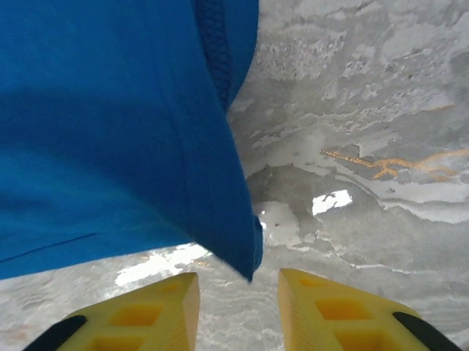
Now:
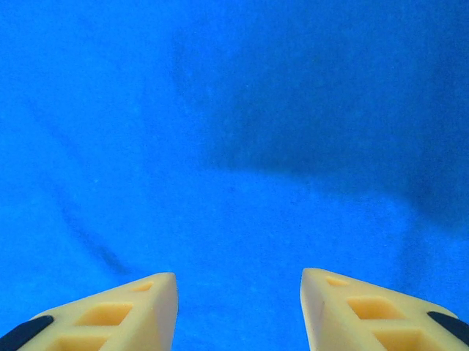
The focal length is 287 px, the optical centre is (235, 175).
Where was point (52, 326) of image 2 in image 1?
on the gripper
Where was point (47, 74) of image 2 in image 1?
out of view
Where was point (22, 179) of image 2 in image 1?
out of view
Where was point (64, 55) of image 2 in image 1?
out of view
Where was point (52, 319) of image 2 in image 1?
on the gripper
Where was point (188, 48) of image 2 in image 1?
out of view
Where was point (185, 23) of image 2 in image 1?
out of view
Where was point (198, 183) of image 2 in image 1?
out of view
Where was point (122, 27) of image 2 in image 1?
out of view
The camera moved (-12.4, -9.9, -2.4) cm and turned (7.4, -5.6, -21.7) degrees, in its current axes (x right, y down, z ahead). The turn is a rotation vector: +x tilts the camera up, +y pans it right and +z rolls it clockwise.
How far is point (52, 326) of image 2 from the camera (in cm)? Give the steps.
In image 1: it moves with the camera, so can't triangulate
Depth ≈ 6.1 cm
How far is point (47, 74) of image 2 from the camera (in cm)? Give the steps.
In image 1: out of view, so can't triangulate
Depth ≈ 15.1 cm
